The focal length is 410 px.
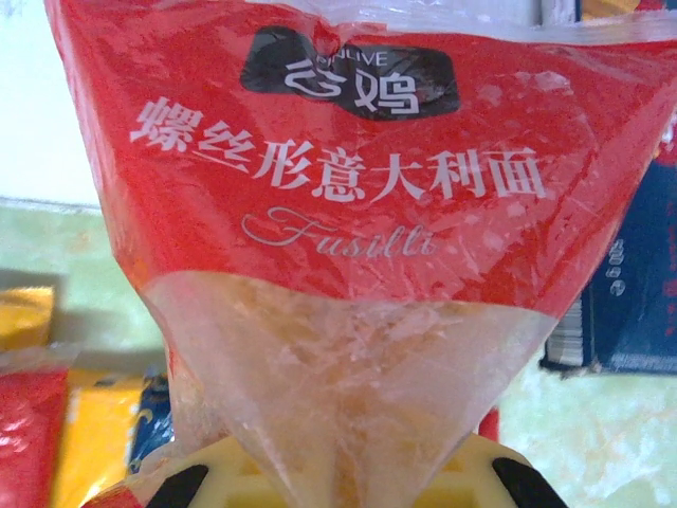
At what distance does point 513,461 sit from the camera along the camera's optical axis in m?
0.06

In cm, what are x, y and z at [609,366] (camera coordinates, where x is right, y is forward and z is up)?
(11.2, 17.1, -4.7)

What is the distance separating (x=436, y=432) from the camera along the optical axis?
0.07 m

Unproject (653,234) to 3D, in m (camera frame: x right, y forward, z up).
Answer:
(0.137, 0.179, 0.009)

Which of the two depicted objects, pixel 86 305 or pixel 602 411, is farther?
pixel 602 411

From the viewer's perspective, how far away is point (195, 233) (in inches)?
3.98

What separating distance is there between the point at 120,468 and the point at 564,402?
268 mm

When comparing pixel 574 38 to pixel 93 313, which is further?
pixel 93 313

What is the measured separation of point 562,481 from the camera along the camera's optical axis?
265mm

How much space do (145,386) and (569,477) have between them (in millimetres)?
267

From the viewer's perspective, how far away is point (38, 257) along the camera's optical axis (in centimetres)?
23.4

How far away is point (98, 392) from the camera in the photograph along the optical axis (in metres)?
0.21

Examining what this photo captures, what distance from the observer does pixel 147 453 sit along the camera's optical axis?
187 millimetres

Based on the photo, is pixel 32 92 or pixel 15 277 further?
pixel 15 277

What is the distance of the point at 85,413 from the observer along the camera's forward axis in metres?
0.20

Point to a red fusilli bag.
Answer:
(349, 201)

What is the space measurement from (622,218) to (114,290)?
0.860 feet

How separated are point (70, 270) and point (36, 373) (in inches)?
2.54
